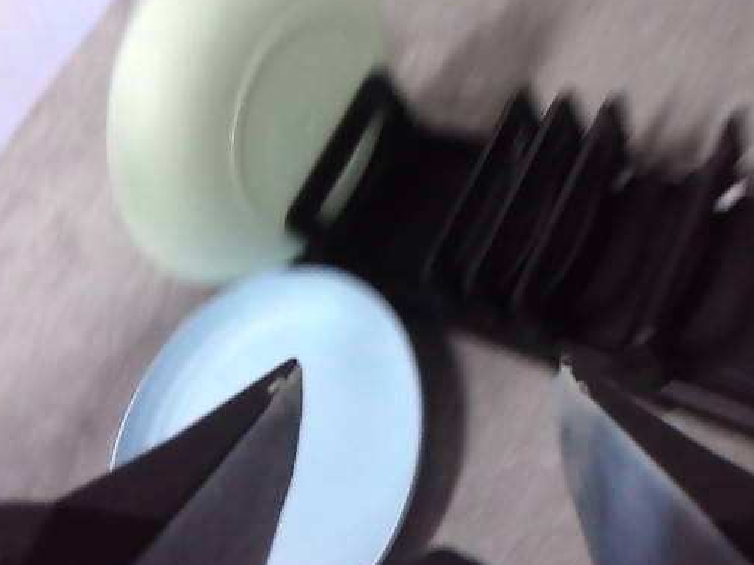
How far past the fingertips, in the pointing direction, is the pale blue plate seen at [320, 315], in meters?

Roughly 0.245 meters.

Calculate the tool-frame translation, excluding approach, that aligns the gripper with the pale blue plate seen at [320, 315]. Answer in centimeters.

Left by 6.5 centimeters, then down by 11.2 centimeters.

